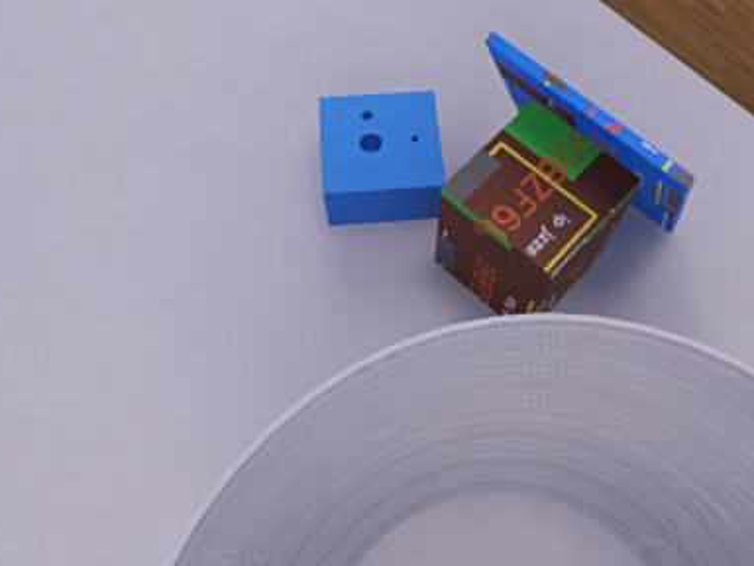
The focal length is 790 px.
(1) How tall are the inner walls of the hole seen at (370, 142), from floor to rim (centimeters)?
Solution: 1.5
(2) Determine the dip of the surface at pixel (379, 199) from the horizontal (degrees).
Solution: 89
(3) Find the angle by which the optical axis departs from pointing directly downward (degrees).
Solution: 23
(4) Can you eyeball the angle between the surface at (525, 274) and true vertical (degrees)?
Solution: 0
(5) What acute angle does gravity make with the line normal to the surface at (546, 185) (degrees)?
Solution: 0
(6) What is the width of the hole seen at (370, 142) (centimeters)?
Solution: 1.3
